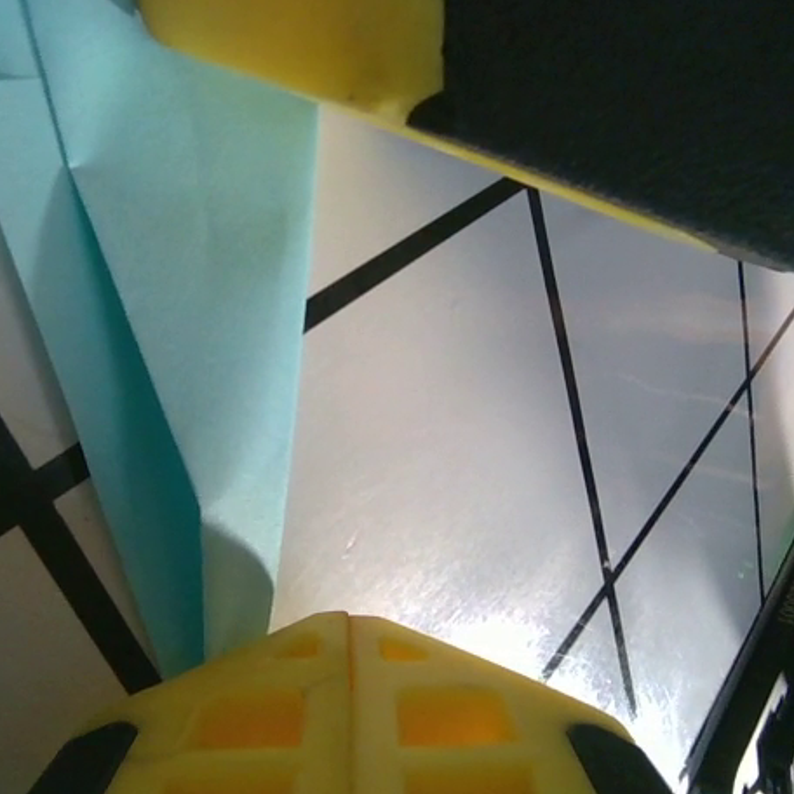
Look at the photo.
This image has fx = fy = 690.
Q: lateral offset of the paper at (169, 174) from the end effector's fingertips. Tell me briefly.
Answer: Close to 2.0 cm to the left.
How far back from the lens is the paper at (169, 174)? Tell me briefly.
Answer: Roughly 7.7 cm.
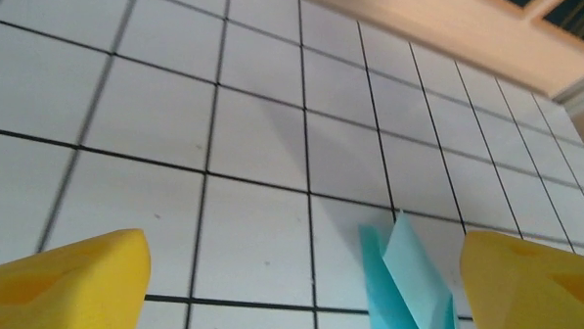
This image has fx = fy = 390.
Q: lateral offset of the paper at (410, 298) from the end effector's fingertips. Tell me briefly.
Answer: Close to 9.4 cm to the right.
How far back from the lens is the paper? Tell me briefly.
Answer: Roughly 33.2 cm.
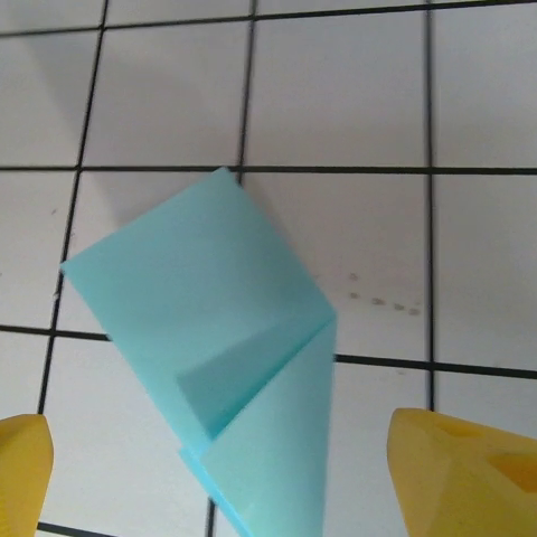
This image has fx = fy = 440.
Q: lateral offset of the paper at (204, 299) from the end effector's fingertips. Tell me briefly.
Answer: Close to 0.4 cm to the left.
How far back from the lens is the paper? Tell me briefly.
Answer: Roughly 21.0 cm.
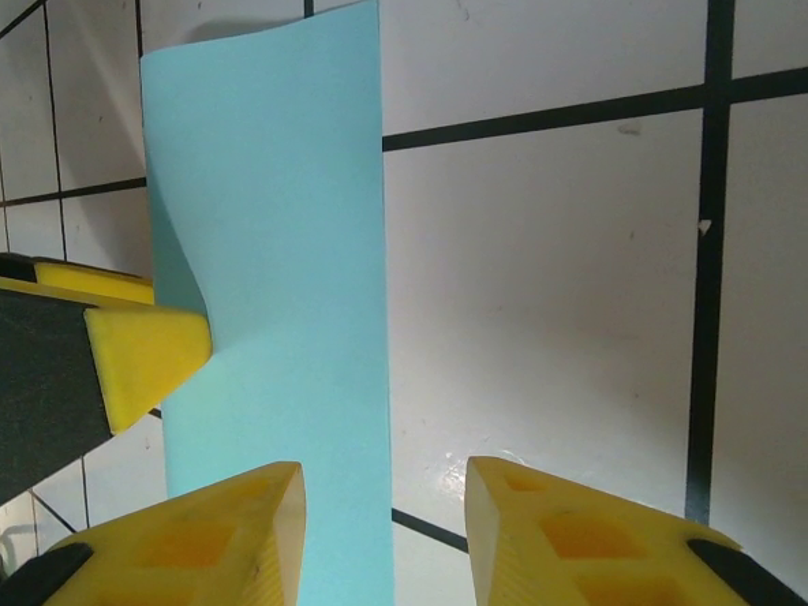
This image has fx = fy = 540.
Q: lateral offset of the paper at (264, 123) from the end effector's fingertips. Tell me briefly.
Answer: Close to 3.6 cm to the left.
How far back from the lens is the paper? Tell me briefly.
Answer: Roughly 16.7 cm.
